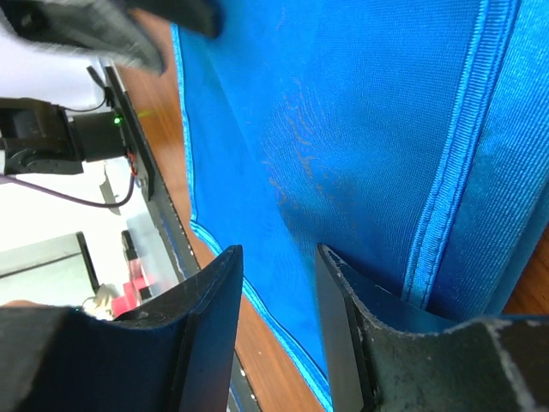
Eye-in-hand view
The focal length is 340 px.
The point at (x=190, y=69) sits 22.5 centimeters from the camera.
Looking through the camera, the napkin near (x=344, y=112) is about 11.5 centimeters away.
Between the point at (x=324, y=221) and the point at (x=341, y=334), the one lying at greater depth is the point at (x=324, y=221).
